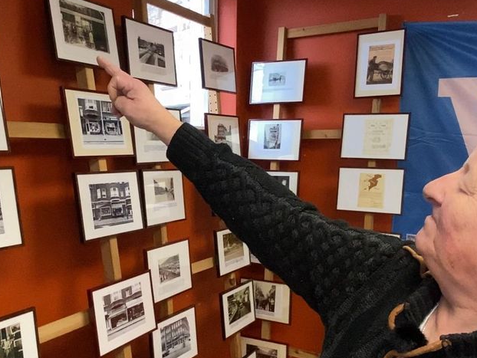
Question: Tell me the distance from the viewpoint to the sweater sleeve at x=281, y=224. Round it.
Answer: About 117 cm

Question: I'd like to know which is nearer the camera: the surface at x=414, y=273 or the surface at x=178, y=144.
Answer: The surface at x=414, y=273

Question: What is the depth value of the surface at x=321, y=272? Round it.
Answer: About 115 cm

Question: How far is the surface at x=2, y=355 from me, looking through this camera? Round it.
Answer: About 145 cm

Question: Could you work out the distance between the surface at x=178, y=144 and the sweater sleeve at x=281, y=224? Round it.
Answer: About 28 cm

